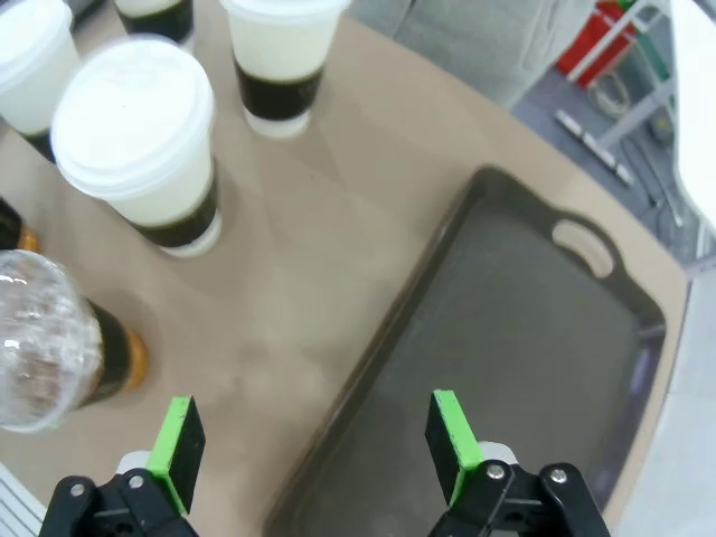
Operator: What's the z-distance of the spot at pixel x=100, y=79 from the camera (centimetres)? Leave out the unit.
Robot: 15.7
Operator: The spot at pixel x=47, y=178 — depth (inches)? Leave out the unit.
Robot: 11.8
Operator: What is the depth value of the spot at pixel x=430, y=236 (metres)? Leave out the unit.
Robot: 0.359
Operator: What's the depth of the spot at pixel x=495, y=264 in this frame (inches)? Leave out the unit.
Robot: 14.3
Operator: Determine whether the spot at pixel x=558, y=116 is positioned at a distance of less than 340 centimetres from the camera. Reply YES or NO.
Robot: YES
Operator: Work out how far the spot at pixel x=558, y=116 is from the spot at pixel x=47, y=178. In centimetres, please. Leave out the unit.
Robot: 195.4
